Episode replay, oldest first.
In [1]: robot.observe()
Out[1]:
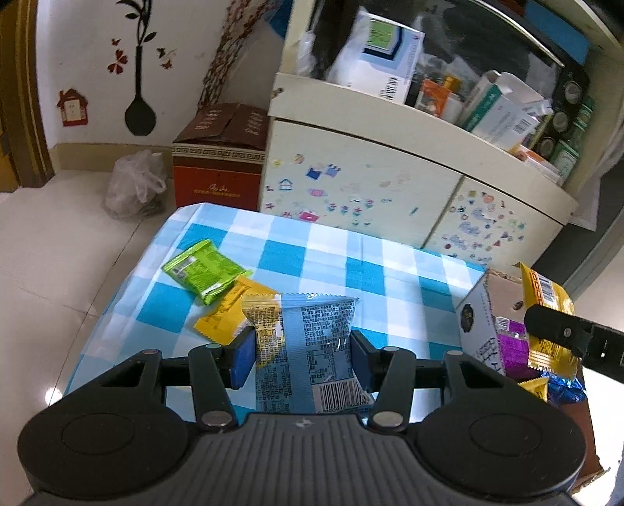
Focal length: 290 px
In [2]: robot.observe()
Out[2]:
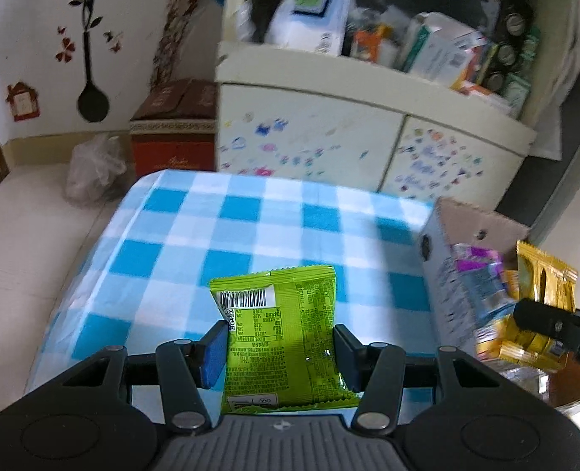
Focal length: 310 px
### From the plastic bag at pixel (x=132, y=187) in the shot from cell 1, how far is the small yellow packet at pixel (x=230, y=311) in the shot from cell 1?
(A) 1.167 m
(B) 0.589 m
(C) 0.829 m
B

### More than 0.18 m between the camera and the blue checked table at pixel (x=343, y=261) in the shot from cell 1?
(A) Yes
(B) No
A

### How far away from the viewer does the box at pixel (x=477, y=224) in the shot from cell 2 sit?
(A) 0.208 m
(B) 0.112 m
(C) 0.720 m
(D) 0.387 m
D

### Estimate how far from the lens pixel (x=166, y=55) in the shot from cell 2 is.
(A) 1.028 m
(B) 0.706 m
B

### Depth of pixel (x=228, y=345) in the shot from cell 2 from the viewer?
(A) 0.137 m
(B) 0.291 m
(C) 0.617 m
A

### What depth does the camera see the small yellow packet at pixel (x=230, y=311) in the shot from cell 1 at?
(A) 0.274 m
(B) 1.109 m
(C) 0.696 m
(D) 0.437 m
A

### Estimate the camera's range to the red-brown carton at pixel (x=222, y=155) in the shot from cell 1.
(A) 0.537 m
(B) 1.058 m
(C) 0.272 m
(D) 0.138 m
A

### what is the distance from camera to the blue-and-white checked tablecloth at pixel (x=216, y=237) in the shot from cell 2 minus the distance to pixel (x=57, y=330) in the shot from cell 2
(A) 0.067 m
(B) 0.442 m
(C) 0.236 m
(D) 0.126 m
D

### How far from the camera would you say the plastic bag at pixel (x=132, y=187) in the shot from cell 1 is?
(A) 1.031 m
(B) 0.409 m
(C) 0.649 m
C

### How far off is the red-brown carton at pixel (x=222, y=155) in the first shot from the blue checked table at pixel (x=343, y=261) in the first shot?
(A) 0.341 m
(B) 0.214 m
A

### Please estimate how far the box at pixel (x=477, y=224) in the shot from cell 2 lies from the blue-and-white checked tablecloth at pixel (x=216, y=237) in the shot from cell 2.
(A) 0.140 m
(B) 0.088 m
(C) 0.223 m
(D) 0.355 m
D

